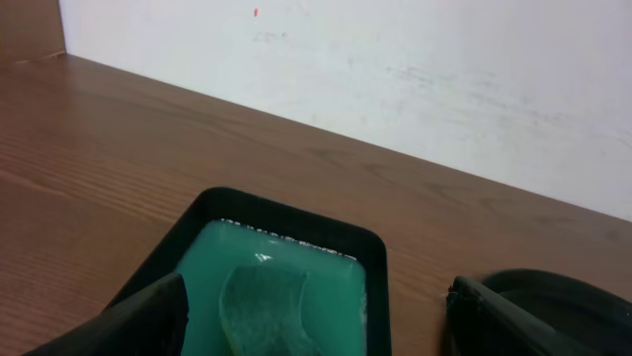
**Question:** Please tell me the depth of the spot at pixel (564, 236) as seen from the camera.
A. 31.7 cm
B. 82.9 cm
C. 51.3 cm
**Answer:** C

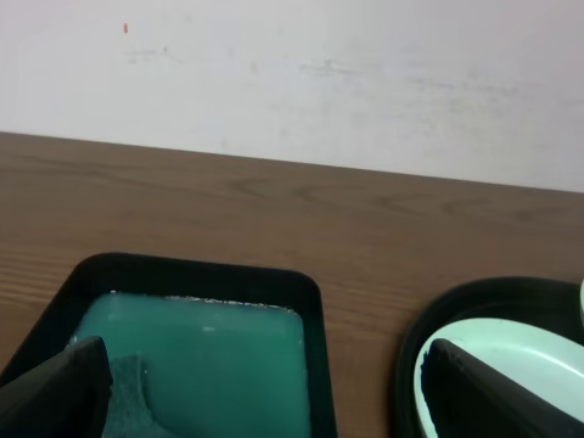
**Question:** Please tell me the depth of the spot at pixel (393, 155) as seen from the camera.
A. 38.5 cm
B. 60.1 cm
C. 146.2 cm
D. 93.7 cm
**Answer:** B

